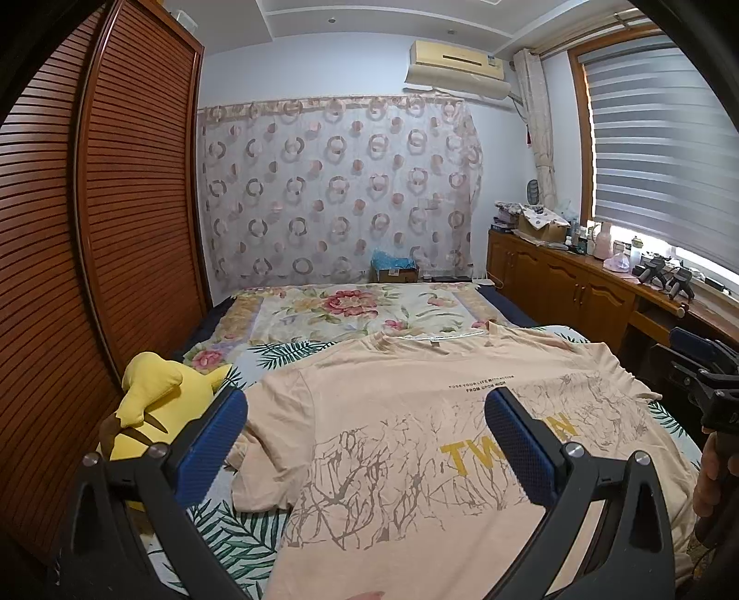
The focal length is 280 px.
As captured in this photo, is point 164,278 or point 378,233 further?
point 378,233

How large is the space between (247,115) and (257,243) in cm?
105.2

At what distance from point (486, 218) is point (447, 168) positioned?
1.792 ft

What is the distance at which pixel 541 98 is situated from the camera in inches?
57.83

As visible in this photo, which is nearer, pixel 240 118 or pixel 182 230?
pixel 182 230

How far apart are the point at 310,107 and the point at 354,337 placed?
1787 millimetres

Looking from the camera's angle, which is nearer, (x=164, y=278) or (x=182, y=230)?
(x=164, y=278)

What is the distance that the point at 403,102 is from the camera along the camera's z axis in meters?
1.783

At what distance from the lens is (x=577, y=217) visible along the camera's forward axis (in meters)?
1.586

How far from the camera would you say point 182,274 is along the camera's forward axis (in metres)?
1.040

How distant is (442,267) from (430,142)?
40.82 inches

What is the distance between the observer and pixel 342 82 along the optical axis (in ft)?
5.517

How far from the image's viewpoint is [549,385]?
338mm

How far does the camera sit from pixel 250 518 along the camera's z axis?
0.617 feet

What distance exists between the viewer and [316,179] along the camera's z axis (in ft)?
6.439

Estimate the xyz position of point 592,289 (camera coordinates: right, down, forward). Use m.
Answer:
(1.209, -0.087, 1.169)

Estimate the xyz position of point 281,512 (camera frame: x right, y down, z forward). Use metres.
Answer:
(-0.077, 0.186, 0.198)
